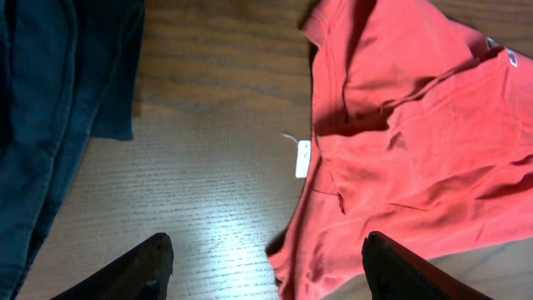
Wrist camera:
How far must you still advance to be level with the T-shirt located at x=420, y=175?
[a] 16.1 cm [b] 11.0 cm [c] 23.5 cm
a

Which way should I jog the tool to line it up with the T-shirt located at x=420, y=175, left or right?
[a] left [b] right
b

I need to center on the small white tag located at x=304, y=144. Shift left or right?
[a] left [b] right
b

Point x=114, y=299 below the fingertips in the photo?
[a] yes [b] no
a

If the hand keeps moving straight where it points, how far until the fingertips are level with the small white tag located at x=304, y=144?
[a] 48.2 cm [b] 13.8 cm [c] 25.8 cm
b

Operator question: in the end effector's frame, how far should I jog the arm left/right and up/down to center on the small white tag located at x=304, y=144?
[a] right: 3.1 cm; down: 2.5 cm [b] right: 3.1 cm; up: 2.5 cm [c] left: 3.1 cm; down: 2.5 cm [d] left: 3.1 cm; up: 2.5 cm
a

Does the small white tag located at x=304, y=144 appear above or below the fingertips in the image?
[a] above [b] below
a

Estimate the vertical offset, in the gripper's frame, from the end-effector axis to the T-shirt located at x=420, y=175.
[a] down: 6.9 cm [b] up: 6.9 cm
a

